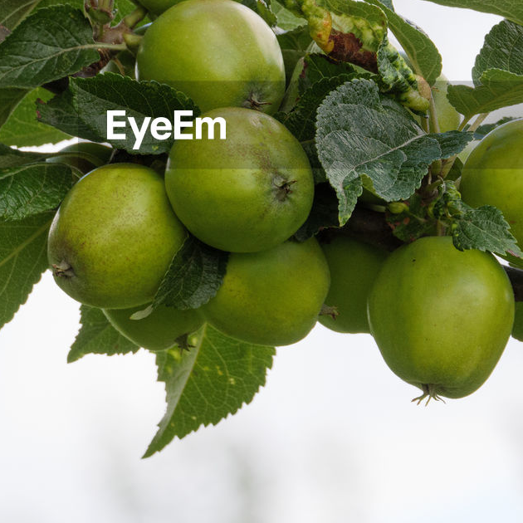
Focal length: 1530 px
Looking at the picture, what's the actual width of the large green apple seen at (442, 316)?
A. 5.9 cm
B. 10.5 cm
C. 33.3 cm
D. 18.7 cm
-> A.
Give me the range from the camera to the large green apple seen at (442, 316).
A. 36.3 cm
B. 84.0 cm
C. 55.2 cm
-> C.
